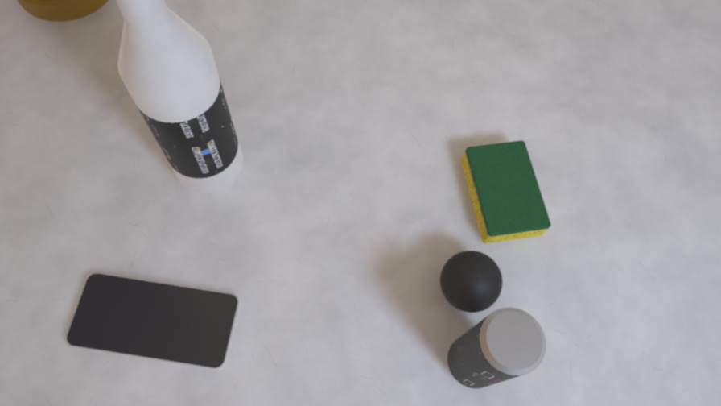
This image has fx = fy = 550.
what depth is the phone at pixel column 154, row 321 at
about 54.2 centimetres

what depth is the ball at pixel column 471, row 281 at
about 52.3 centimetres

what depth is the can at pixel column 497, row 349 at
about 42.6 centimetres

